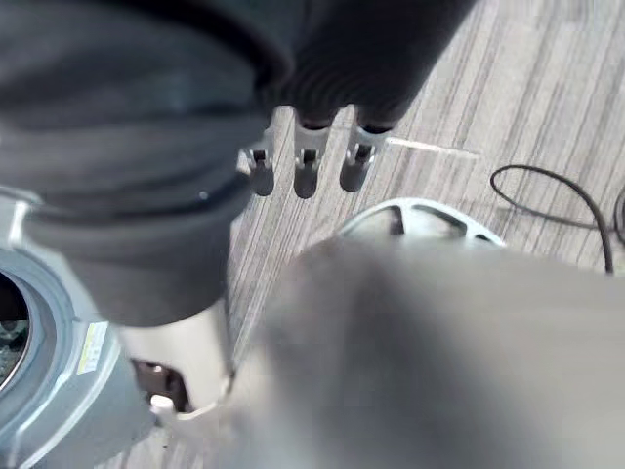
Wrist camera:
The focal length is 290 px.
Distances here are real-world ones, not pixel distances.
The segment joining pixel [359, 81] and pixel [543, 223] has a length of 0.579m.
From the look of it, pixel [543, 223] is 0.494m from the camera.
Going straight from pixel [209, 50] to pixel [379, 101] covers 0.051m.
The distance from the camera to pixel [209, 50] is 0.038m.
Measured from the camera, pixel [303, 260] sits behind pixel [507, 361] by 0.064m.
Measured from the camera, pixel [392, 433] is 0.082m away.
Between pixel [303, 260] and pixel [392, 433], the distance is 0.076m.
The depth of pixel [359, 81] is 0.066m.
